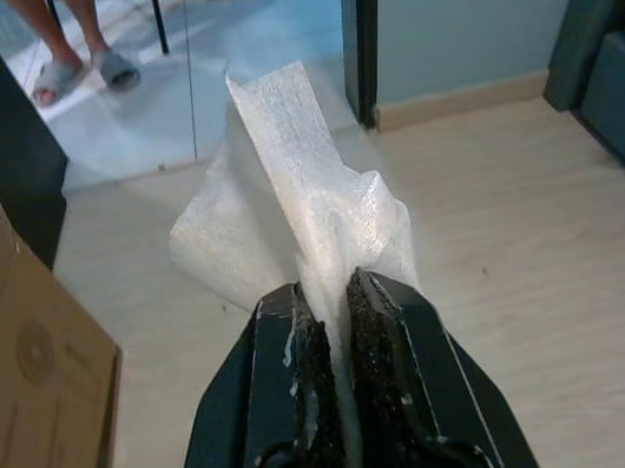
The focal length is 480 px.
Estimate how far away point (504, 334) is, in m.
0.795
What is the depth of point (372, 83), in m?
1.071
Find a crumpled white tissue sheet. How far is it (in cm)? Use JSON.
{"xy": [282, 189], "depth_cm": 9.8}
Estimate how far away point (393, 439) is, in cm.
6.1
